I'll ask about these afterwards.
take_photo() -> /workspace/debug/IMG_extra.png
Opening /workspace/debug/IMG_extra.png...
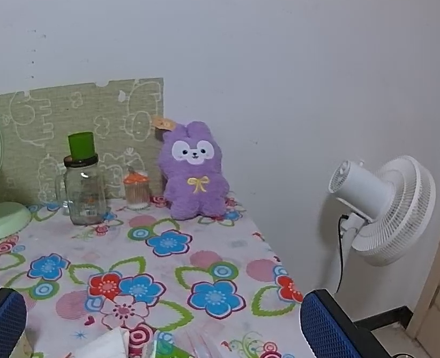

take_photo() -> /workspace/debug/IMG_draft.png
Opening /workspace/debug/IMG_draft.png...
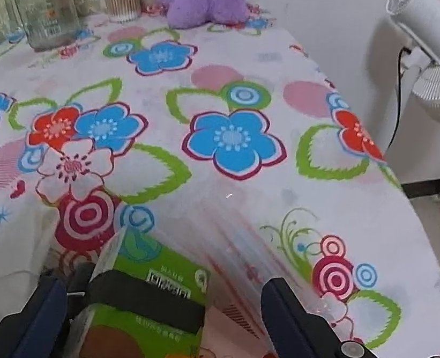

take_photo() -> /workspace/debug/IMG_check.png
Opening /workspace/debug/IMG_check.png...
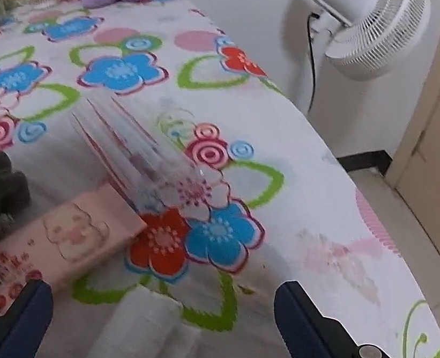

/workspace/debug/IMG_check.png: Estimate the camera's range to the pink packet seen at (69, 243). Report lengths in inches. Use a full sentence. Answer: The pink packet seen at (69, 243) has a depth from the camera of 5.5 in.
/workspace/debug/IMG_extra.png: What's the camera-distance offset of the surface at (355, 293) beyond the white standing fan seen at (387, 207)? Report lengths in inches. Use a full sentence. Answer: The extra depth of the surface at (355, 293) over the white standing fan seen at (387, 207) is 15.0 in.
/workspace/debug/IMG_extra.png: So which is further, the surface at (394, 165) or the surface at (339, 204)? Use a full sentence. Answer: Between the surface at (394, 165) and the surface at (339, 204), the one lying at greater depth is the surface at (339, 204).
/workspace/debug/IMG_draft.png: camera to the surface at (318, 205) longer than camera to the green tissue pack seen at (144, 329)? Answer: Yep
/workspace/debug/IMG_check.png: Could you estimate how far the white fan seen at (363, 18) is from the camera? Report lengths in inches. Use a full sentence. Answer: Measured from the camera, the white fan seen at (363, 18) is 21.5 in away.
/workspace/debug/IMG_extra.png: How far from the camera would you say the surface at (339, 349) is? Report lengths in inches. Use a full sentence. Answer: As far as I can tell, the surface at (339, 349) is 3.3 in from the camera.
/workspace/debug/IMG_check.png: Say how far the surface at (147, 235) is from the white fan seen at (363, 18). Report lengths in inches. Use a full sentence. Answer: Going straight from the surface at (147, 235) to the white fan seen at (363, 18) covers 24.0 in.
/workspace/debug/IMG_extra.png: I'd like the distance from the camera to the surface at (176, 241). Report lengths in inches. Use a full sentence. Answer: The camera is separated from the surface at (176, 241) by 23.3 in.
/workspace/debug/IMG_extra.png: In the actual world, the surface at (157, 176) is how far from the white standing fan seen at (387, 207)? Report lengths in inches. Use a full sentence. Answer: A string stretched from the surface at (157, 176) to the white standing fan seen at (387, 207) would measure 22.6 in.
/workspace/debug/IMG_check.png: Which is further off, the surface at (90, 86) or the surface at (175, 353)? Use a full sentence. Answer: Comparing the surface at (175, 353) and the surface at (90, 86), the more distant object is the surface at (90, 86).
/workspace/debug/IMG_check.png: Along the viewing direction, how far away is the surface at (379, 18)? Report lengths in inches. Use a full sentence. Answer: The camera is separated from the surface at (379, 18) by 20.0 in.
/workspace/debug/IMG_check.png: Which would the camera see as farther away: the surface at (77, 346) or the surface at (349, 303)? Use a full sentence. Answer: Of the surface at (77, 346) and the surface at (349, 303), the more distant from the viewpoint is the surface at (349, 303).
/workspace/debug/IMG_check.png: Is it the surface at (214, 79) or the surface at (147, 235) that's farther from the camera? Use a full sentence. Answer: Given the surface at (214, 79) and the surface at (147, 235), the farther one from the lens is the surface at (214, 79).
